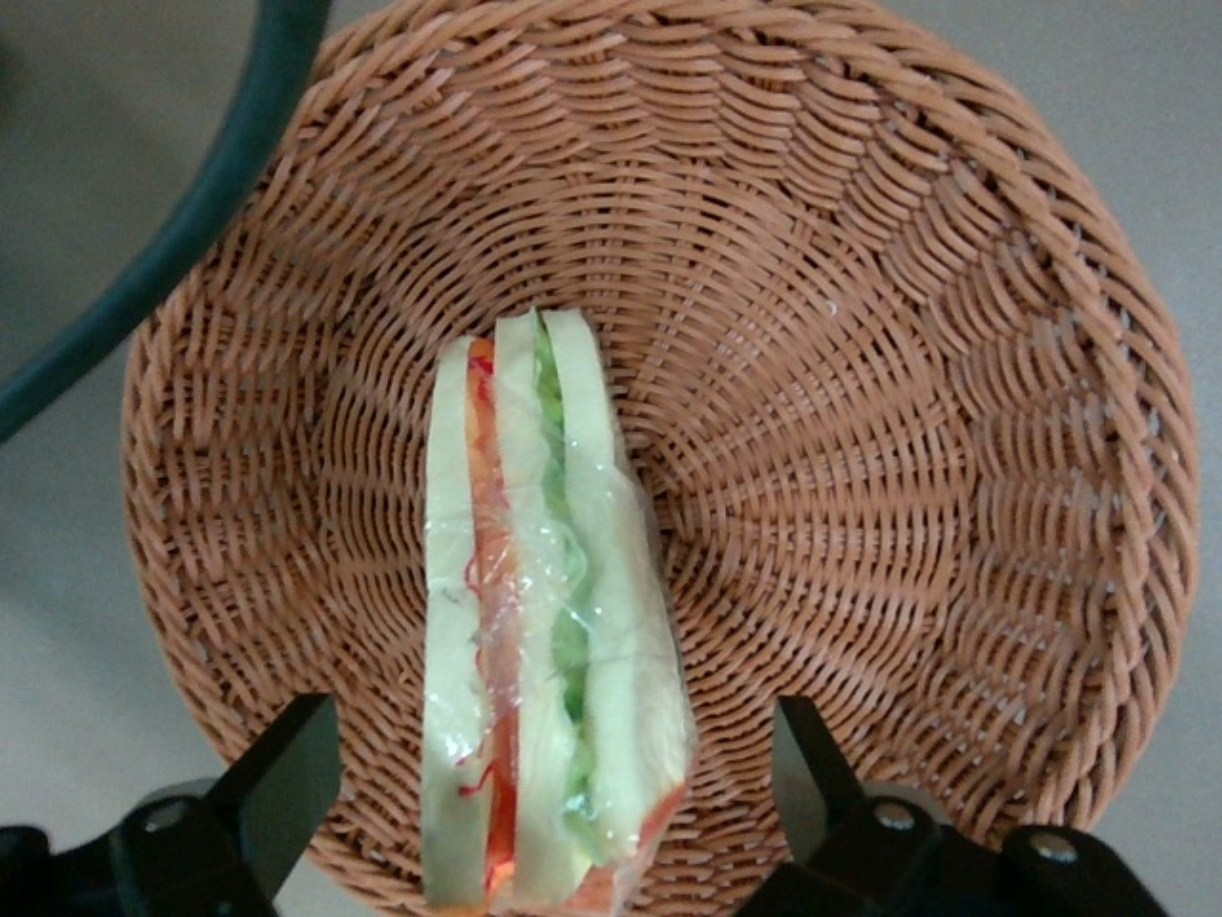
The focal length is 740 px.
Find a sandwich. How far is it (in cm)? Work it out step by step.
Position in the image: (545, 648)
Edges: (426, 612), (667, 612)
Size in the image = 667 - 426 = 241 px
True size: about 5.5 cm
Distance = focal length * true size / size in the image = 740 * 5.5 / 241 = 16.9 cm
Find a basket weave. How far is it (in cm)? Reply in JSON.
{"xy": [898, 421], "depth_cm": 21.5}
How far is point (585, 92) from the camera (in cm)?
19.6
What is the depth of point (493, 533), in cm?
17.2
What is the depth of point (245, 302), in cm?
22.1
